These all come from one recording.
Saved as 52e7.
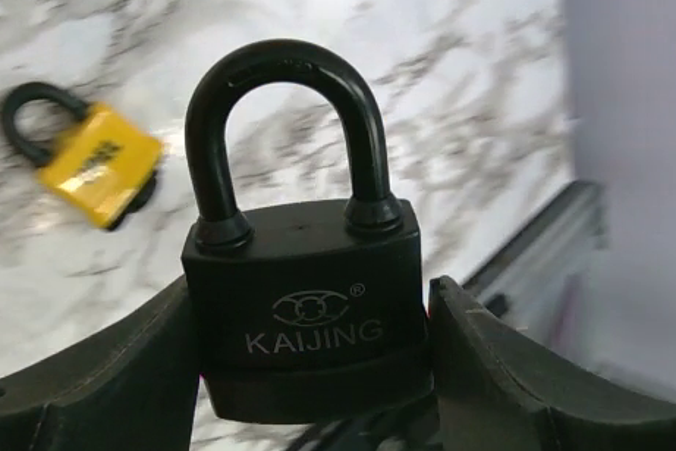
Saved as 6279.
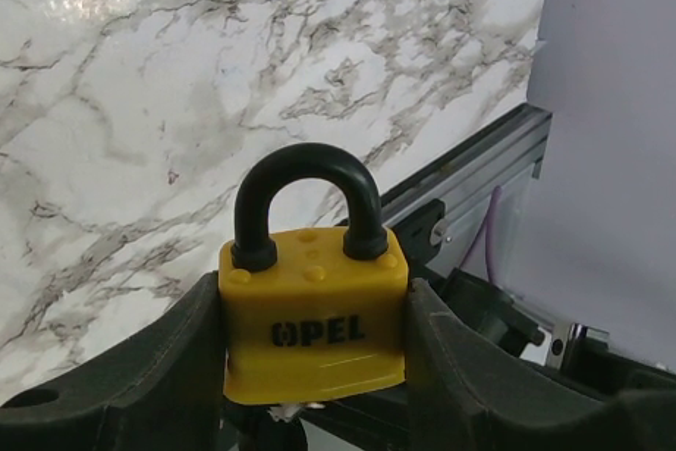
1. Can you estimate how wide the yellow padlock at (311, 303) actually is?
4.3 centimeters
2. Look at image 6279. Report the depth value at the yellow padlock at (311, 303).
12.8 centimeters
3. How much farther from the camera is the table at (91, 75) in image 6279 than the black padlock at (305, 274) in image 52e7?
13.9 centimeters
